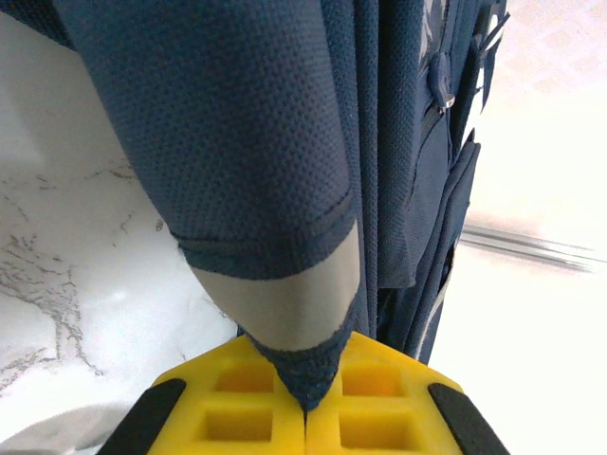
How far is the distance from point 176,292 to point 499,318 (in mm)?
699

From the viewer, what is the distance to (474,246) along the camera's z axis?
0.789 metres

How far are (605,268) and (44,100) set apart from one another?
0.849m

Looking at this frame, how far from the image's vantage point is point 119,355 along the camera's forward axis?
14.5 cm

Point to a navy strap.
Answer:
(302, 364)

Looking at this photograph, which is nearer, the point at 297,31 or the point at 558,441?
the point at 297,31

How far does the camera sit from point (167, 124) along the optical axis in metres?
0.044

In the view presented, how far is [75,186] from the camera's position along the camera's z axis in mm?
117

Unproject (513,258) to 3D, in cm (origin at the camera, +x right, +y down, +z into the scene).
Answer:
(43.3, 6.7, 75.5)

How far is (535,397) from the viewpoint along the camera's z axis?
2.001 feet

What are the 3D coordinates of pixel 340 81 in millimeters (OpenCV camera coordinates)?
(8, -29, 75)

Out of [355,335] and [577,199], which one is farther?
[577,199]

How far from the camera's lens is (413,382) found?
6.3 cm

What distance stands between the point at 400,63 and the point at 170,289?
12.6 centimetres

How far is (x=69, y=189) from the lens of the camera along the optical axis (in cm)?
11.6

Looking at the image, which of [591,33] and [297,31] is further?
[591,33]

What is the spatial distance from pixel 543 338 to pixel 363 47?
747 mm

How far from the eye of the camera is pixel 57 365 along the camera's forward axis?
4.90 inches
